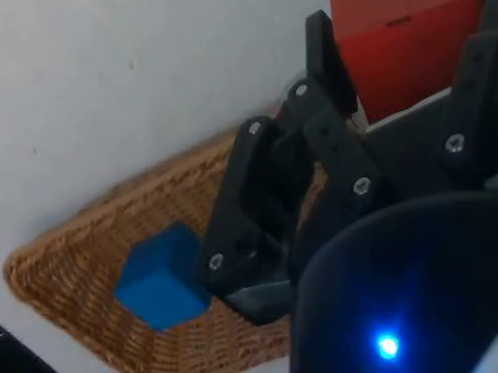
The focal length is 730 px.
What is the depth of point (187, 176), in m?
0.460
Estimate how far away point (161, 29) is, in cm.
47.4
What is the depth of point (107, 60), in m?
0.491
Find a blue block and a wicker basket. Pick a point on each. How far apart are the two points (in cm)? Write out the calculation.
Blue block: pixel (159, 288), depth ~ 51.2 cm
Wicker basket: pixel (64, 274), depth ~ 55.8 cm
Gap across the image ~ 8.2 cm
Depth gap = 55.8 - 51.2 = 4.6 cm
Total distance = sqrt(gap across the image**2 + depth gap**2) = sqrt(8.2**2 + 4.6**2) = 9.4 cm
